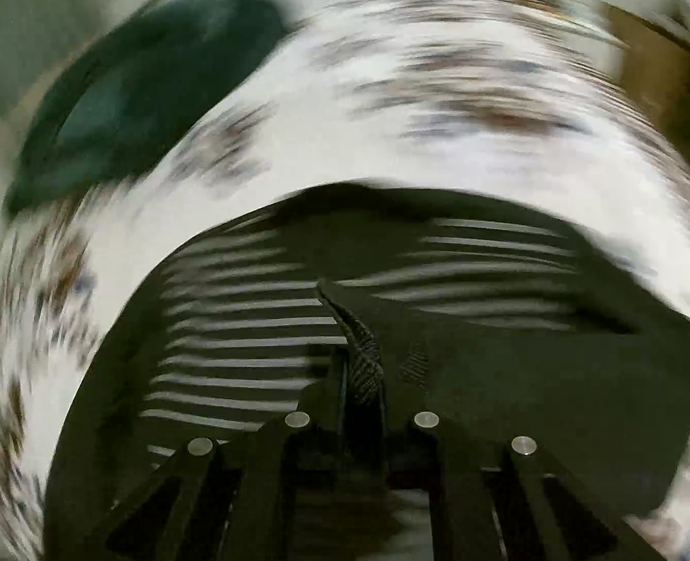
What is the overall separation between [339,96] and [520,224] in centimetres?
27.8

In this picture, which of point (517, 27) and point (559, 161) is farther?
point (517, 27)

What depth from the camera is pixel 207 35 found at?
1.636ft

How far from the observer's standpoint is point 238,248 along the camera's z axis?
24.1 cm

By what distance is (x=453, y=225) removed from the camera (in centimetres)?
21.5

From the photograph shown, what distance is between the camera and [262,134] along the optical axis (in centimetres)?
33.6

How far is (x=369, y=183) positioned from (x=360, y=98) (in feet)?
0.550

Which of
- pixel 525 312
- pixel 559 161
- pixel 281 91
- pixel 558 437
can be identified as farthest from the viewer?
pixel 281 91

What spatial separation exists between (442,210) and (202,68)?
1.898 ft

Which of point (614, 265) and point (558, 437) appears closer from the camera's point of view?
point (558, 437)

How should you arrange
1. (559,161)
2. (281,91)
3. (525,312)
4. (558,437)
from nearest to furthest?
(558,437) < (525,312) < (559,161) < (281,91)

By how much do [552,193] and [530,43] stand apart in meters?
0.505

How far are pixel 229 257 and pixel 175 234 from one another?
83mm

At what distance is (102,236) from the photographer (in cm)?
30.1

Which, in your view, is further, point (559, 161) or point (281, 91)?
point (281, 91)

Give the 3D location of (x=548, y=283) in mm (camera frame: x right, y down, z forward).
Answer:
(134, 3, 179)

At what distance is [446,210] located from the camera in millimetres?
223

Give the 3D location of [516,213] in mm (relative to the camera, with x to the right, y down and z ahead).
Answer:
(130, -50, 212)

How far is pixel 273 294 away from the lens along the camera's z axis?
0.698 feet

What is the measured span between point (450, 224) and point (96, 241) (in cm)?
39.0

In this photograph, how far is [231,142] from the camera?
0.342 metres

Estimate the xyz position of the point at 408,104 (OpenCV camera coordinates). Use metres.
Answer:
(0.071, -0.204, 0.323)

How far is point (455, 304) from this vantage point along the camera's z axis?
0.610 ft
